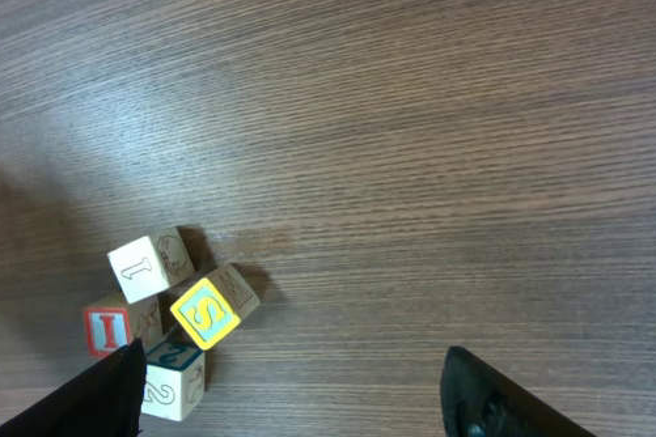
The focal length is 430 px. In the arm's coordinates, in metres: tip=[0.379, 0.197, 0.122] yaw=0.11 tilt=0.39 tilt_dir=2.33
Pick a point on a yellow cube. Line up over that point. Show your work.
Yellow cube: pixel (220, 301)
Going straight down, the gripper lands at: (355, 248)
Offset right in the picture ~ -0.063 m
Offset up in the picture ~ -0.024 m
Picture right, in the arm's axes = (cos(yaw), sin(yaw)) = (cos(0.11), sin(0.11)) = (0.994, 0.110)
Picture up, in the arm's axes = (-sin(yaw), cos(yaw)) = (-0.110, 0.994)
Move = offset right * picture right + offset up * picture up = -0.063 * (0.994, 0.110) + (-0.024) * (-0.110, 0.994) = (-0.060, -0.031) m
New position = tip + move = (0.379, 0.197) + (-0.060, -0.031) = (0.319, 0.166) m
Length of the move = sqrt((-0.060)**2 + (-0.031)**2) = 0.068 m
Lined up to begin with (within 0.02 m)? 0.068 >= 0.02, so no
